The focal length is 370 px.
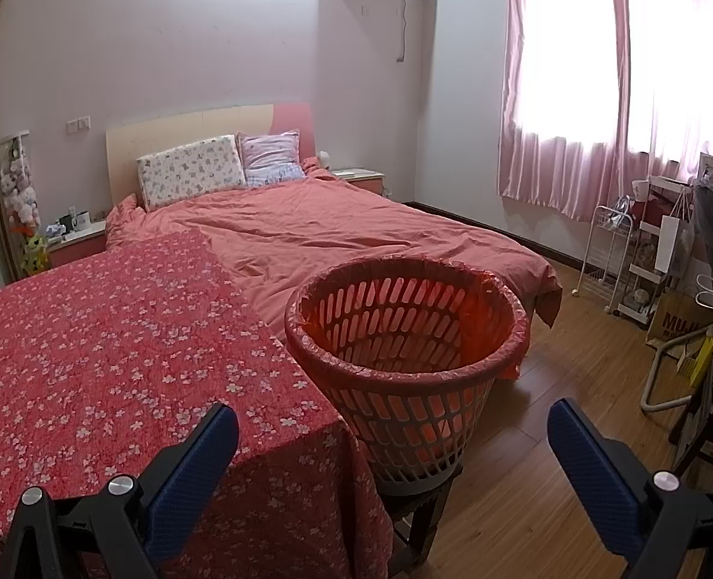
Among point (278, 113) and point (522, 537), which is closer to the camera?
point (522, 537)

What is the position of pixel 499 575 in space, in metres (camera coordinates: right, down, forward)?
(0.320, 0.681, 0.641)

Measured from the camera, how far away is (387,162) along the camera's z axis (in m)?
3.15

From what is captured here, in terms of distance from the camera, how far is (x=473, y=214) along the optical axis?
2933 mm

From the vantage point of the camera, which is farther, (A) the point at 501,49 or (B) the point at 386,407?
(A) the point at 501,49

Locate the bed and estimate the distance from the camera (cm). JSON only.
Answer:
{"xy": [348, 231], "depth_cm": 142.7}

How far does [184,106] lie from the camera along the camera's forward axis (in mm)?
2055

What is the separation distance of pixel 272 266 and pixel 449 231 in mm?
689

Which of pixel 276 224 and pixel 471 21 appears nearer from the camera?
pixel 276 224

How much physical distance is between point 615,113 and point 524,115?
0.70 metres

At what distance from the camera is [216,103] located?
2.17 metres

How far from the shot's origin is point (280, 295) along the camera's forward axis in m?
0.94

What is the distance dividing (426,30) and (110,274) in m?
3.38

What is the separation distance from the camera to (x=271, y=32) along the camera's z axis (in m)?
2.15

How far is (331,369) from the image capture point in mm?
322

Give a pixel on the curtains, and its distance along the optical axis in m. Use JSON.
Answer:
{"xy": [619, 86], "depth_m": 1.550}

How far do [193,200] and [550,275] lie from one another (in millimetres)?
1889

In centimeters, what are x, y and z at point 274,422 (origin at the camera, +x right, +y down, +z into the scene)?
(-5.9, 9.2, 24.6)

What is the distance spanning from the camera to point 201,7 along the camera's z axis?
70.95 inches
